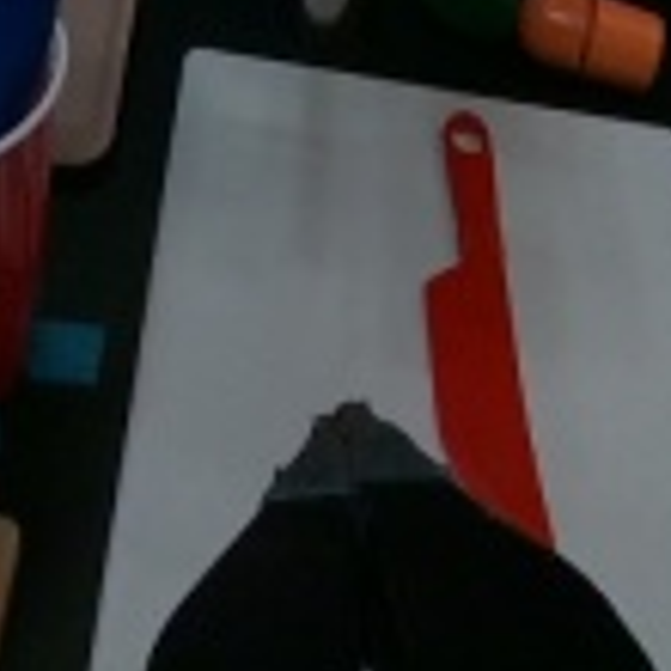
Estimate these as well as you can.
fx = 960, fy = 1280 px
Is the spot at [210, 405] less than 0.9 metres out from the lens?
yes
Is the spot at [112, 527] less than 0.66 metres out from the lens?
yes
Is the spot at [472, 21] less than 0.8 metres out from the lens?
yes
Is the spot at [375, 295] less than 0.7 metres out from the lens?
yes
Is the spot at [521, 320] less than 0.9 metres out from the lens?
yes
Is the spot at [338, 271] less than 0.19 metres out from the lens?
no
